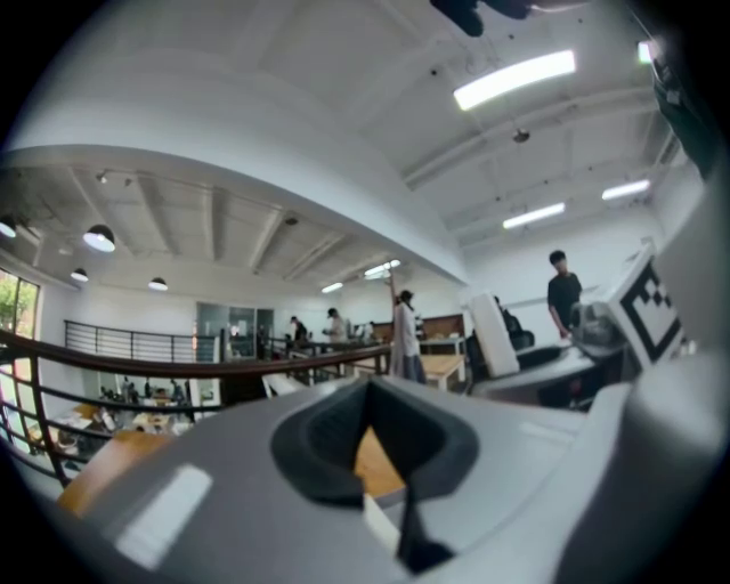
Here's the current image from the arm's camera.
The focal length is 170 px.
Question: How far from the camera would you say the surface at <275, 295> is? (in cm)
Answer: 560.8 cm

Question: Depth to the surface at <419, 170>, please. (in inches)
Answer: 86.3 in

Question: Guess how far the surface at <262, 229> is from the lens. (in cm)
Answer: 362.1 cm

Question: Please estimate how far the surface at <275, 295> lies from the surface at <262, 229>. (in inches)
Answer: 105.0 in

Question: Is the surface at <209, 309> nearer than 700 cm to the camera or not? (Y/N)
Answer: Y

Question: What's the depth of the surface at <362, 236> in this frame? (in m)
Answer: 1.742 m

